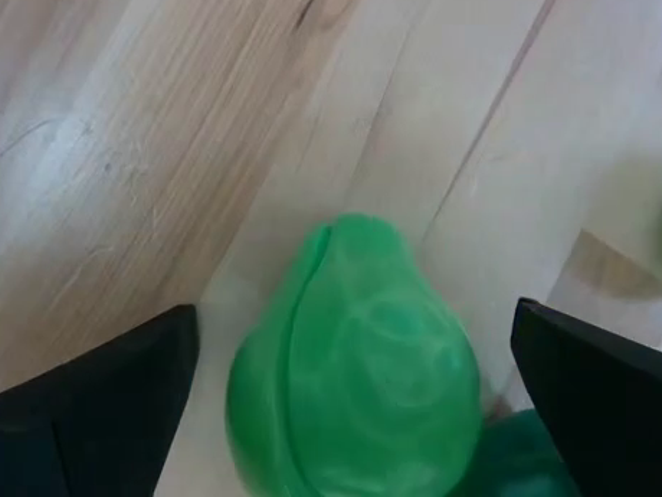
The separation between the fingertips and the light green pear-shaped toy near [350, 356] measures 3.5 cm.
